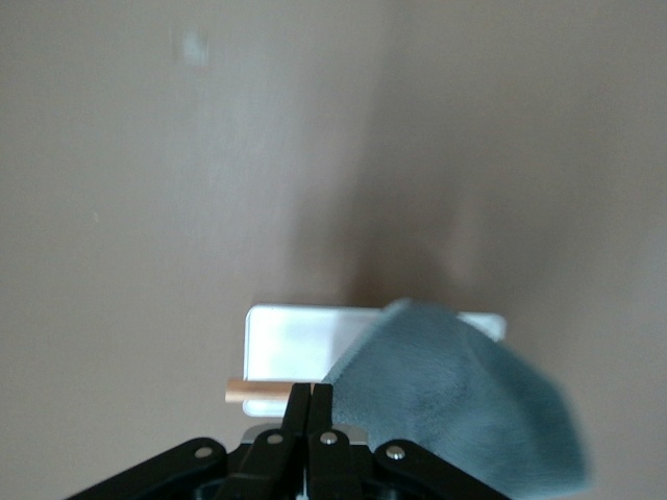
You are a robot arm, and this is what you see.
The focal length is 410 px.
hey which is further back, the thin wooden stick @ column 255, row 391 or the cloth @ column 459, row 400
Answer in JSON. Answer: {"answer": "thin wooden stick"}
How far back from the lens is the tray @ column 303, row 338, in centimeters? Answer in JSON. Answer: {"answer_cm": 36.7}
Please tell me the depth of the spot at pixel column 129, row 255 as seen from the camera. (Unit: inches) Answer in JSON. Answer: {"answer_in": 13.7}
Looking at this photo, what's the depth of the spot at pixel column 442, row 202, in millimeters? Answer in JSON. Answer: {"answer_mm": 361}
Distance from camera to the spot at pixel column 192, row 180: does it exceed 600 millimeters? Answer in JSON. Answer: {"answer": false}
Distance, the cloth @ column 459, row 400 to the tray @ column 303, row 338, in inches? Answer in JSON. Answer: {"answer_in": 6.8}
